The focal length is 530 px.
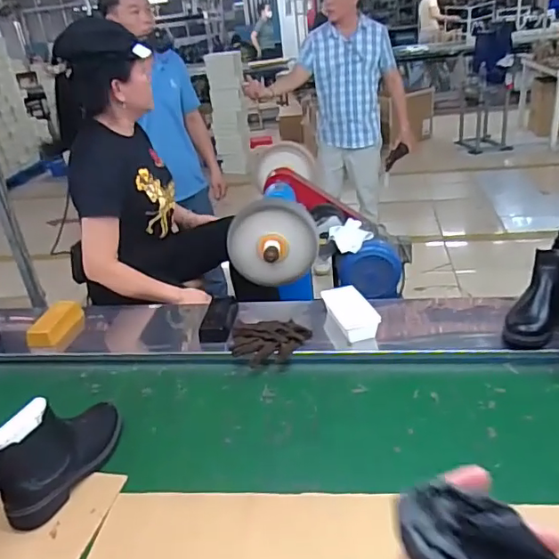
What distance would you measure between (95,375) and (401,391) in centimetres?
67.6

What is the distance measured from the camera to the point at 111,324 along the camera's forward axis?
4.891 feet

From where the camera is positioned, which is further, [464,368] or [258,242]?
[258,242]

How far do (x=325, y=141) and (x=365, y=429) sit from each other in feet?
7.062

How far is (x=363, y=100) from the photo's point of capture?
275.8cm

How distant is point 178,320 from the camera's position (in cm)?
165.1

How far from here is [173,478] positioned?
0.912 metres

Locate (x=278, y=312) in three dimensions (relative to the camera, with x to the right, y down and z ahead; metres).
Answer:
(-0.004, 0.100, 1.583)

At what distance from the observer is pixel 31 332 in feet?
4.174

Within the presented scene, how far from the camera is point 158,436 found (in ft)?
3.308

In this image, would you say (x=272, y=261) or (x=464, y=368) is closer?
(x=464, y=368)

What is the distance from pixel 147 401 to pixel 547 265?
2.852ft

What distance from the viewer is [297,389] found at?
1.058 metres

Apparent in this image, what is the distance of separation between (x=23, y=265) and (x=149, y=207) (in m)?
0.431

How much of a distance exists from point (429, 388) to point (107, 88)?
1.081m

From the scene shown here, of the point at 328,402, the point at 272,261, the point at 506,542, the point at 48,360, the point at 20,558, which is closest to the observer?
the point at 506,542

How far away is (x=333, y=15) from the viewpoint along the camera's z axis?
8.447 feet

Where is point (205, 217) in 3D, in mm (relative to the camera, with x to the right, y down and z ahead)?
(-264, -220, 1885)

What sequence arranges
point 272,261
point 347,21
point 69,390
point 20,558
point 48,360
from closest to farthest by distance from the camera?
point 20,558
point 69,390
point 48,360
point 272,261
point 347,21

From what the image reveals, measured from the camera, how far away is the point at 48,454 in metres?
0.838

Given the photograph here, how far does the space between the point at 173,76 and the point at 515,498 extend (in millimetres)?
2065

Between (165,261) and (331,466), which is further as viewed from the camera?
(165,261)

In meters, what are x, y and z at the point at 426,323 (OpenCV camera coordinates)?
(0.337, 0.101, 1.215)
